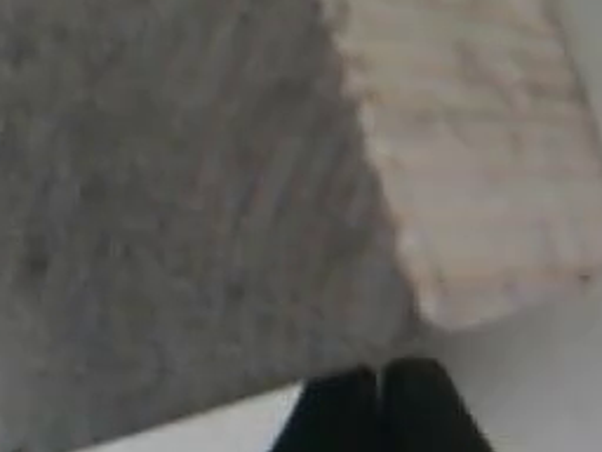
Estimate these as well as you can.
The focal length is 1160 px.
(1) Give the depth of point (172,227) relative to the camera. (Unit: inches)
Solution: Approximately 3.2in.
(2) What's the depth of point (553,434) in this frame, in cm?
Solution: Approximately 12.3cm.
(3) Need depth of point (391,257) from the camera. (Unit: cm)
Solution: Approximately 7.2cm.
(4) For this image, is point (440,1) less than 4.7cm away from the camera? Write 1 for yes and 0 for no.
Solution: 0
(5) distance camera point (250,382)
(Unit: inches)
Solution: Approximately 3.1in.
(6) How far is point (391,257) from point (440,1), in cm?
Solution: Approximately 2.7cm.
